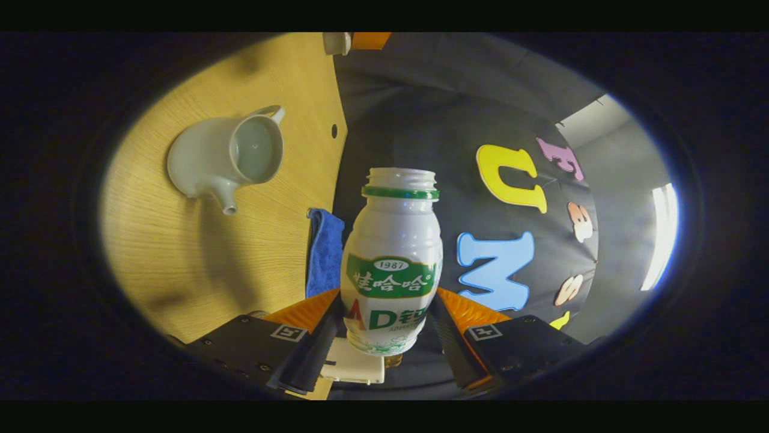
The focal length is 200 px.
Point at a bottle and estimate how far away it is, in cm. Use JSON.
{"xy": [393, 248], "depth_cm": 9.2}
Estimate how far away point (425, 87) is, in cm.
53.2
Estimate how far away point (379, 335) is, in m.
0.111
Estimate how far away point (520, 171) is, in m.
0.517
